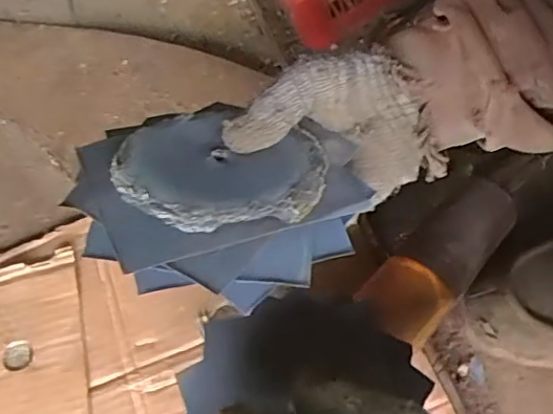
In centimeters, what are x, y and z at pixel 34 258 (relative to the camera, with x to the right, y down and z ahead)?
(-21.3, 4.5, 53.5)

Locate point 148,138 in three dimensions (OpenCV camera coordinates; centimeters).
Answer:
(-7.6, -4.0, 35.9)

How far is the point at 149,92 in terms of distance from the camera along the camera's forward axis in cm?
61.4

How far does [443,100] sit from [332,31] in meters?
0.298

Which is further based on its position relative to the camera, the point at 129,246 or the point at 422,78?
the point at 422,78

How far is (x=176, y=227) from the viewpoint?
0.313m

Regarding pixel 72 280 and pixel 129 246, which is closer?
pixel 129 246

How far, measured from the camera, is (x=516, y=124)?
355 millimetres

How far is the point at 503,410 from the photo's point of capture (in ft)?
1.575

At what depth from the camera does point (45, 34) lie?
657 millimetres

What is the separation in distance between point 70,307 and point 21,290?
0.153 feet

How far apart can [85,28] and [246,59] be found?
0.179 meters

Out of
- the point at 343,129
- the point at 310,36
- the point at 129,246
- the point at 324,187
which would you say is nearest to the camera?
the point at 129,246

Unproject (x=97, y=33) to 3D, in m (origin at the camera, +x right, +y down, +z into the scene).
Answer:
(-0.191, -0.185, 0.646)

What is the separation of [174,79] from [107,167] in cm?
28.5

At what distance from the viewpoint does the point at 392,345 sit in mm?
393

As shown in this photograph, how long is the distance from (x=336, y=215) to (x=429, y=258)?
0.153 metres

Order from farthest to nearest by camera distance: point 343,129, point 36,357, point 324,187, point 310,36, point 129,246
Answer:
point 310,36, point 36,357, point 343,129, point 324,187, point 129,246

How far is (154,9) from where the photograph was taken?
2.258 ft

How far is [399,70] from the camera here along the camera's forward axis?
1.166ft

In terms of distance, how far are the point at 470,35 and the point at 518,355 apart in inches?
10.09

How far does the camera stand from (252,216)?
319mm
